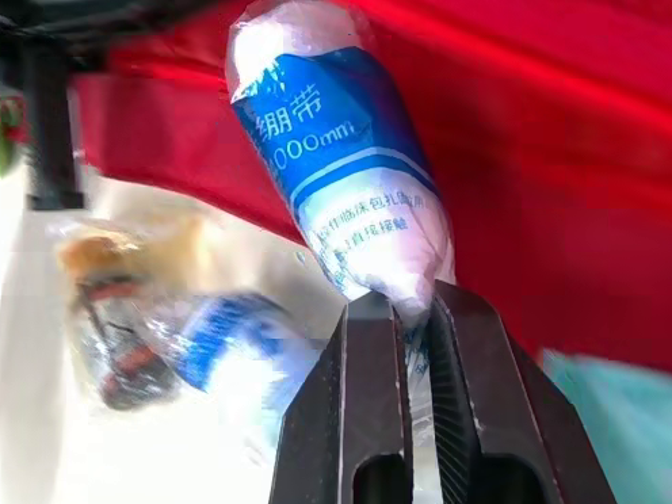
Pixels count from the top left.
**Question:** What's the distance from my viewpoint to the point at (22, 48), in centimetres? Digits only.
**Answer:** 14.6

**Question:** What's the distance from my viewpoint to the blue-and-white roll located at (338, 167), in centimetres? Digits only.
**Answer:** 10.6

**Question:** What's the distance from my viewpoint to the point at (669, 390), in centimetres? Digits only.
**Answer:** 8.0

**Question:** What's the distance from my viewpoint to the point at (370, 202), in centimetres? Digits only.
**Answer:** 10.1

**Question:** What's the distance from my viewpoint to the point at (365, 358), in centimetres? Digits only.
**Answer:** 7.0

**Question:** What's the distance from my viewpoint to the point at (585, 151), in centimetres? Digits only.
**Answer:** 10.0

